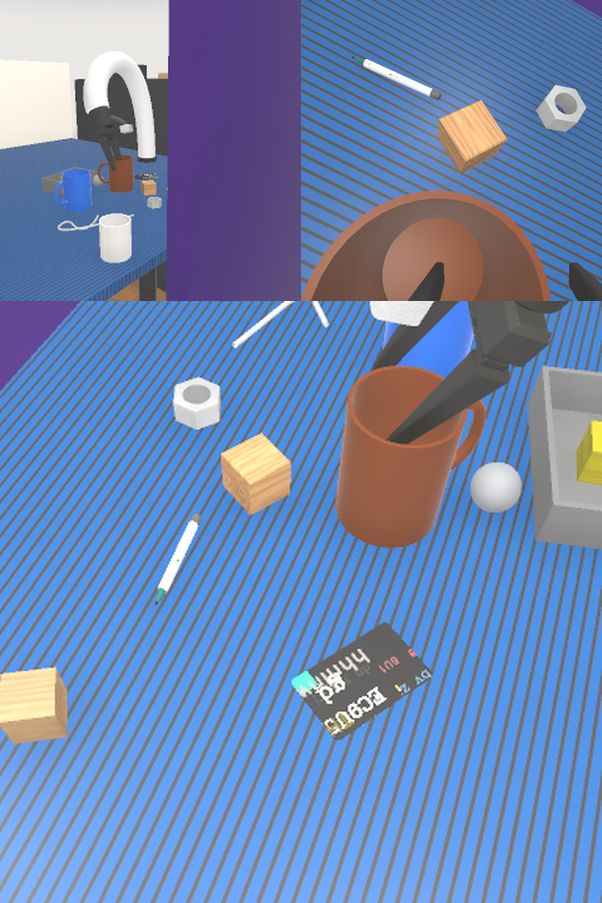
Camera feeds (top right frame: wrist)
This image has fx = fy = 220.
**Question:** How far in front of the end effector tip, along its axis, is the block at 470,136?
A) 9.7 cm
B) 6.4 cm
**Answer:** B)

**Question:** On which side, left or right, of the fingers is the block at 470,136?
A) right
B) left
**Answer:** B)

